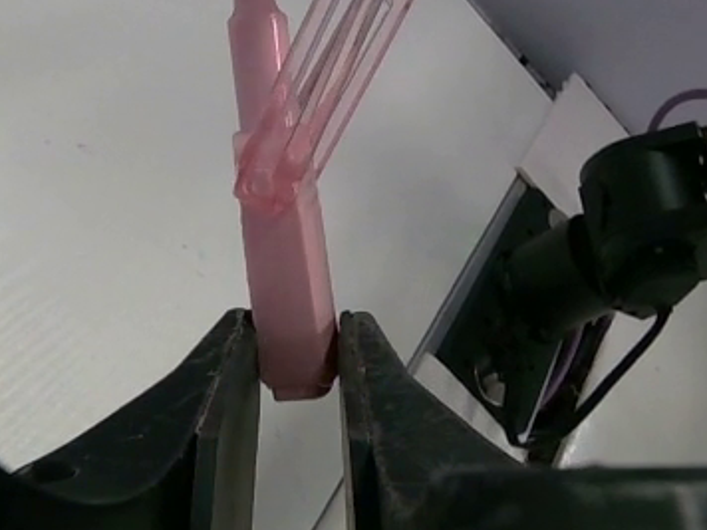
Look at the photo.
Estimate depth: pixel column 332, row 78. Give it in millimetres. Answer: 138
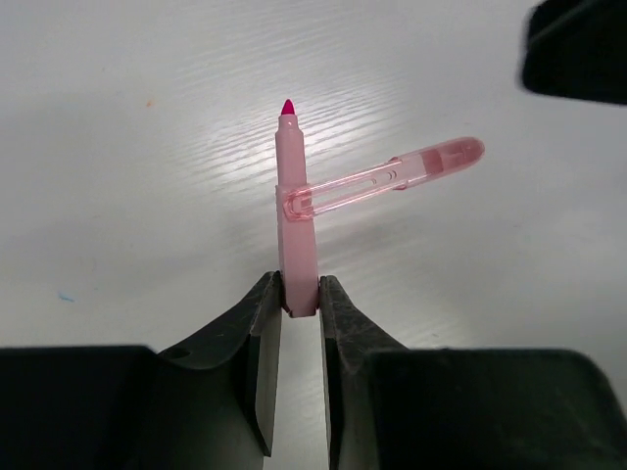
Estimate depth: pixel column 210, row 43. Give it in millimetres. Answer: 197
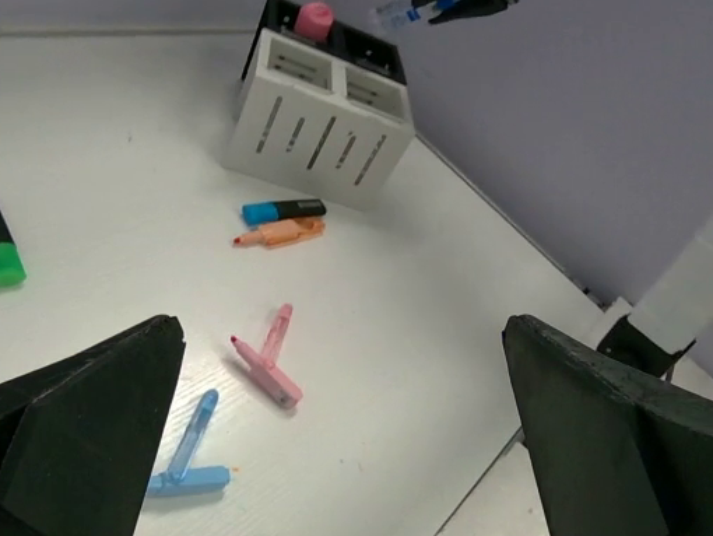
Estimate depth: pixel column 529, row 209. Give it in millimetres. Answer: 871
